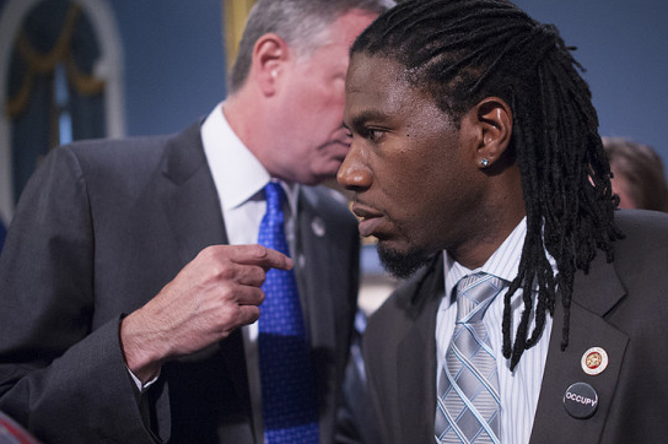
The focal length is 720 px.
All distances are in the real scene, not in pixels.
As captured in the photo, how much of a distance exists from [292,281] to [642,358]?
0.90m

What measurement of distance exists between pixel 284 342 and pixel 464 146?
0.70 metres

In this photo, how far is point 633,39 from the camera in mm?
3089

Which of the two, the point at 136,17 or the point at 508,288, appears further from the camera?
the point at 136,17

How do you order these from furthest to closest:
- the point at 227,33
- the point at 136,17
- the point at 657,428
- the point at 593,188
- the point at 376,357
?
the point at 136,17 → the point at 227,33 → the point at 376,357 → the point at 593,188 → the point at 657,428

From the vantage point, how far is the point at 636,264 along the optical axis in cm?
118

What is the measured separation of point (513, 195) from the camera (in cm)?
129

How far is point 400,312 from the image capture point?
155cm

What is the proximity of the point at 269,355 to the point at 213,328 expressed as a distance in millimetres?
398

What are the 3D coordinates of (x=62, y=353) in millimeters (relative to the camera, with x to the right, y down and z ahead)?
(-564, 275, 1560)

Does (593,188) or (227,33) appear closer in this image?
(593,188)

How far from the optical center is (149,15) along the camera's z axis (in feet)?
18.5

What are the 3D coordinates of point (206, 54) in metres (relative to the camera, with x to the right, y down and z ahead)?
(-0.90, -1.20, 5.23)

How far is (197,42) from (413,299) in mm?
4185

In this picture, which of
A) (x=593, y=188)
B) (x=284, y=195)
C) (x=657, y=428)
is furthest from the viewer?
(x=284, y=195)

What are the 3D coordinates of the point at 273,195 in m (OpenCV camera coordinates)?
(-0.15, -0.07, 1.81)

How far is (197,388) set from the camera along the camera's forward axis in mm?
1555

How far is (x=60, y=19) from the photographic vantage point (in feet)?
21.3

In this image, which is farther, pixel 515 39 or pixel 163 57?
pixel 163 57

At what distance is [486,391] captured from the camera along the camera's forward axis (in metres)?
1.23

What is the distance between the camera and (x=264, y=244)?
1.73 metres

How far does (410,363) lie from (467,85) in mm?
563

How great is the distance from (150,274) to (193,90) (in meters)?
3.88
